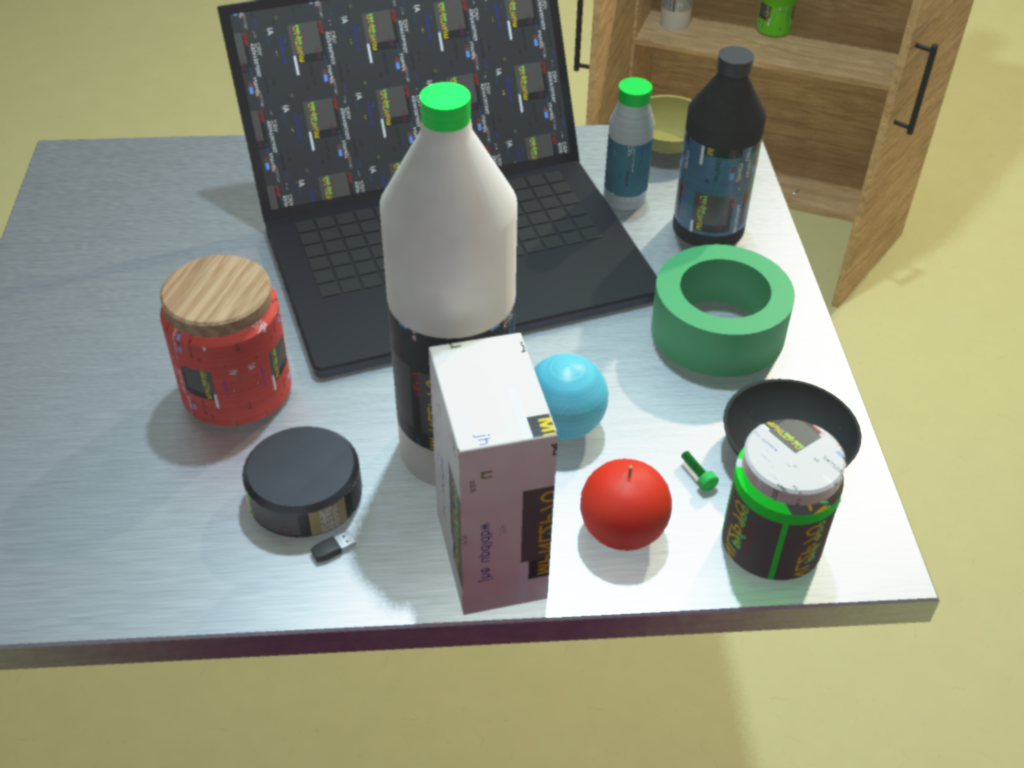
### Please tell me the depth of the box seen at column 493, row 471 as seen from the camera. (in cm) No need to be exact. Tell me briefly.
I'd estimate 71 cm.

### When you look at this photo, can you tell me which of the two, point column 633, row 271 or point column 321, row 472, is positioned farther away from the camera that took it? Tell me briefly.
It would be point column 633, row 271.

### From where this photo was taken, how far away is the jar seen at column 225, row 340 in cm? No need to be exact. Tell me briefly.
Around 87 cm.

### In this picture, how far from the camera is the plug seen at column 333, row 546 in cm? No need to be exact. Tell me briefly.
85 cm or so.

### What's the distance to point column 510, row 16 from the camera position in cm? No need to be exact. Tell me briefly.
It's about 113 cm away.

### Find the real distance, not the image one, between the plug seen at column 333, row 546 and the jar seen at column 225, row 340. (in cm) No need to be exact. Tell me briefly.
The distance is about 17 cm.

### What is the direct line distance between point column 809, row 235 and the box seen at column 493, row 471 in cm? No need to be exact. Tell me briefly.
184 cm or so.

### Is point column 812, row 309 or point column 176, row 587 the nearer one? Tell me briefly.
That's point column 176, row 587.

